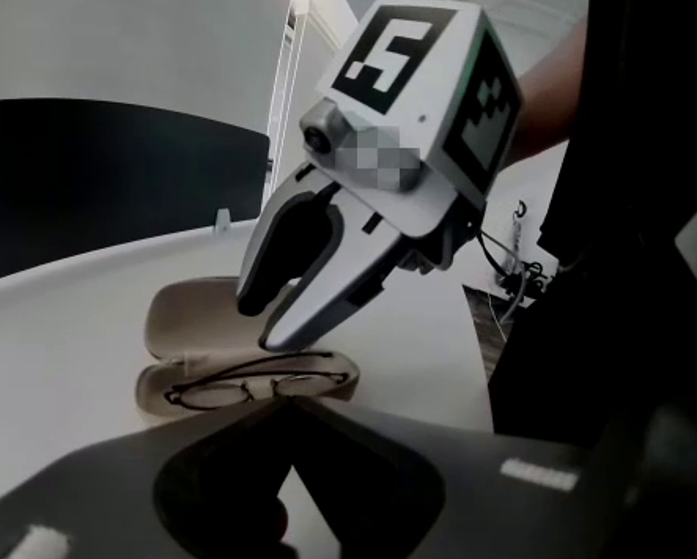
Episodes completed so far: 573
Which is closer to where the photo was taken from, the case seen at 194,318 or the spot at pixel 98,225? The case seen at 194,318.
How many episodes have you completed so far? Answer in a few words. 573 episodes
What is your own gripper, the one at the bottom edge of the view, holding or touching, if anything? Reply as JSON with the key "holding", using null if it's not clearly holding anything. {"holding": null}
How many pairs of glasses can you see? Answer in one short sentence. I can see one pair of glasses.
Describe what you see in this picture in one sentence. A white gripper with black-and-white square markers reaches over an open case with a pair of glasses in it on a white table, with the dark jaws of another gripper in the foreground.
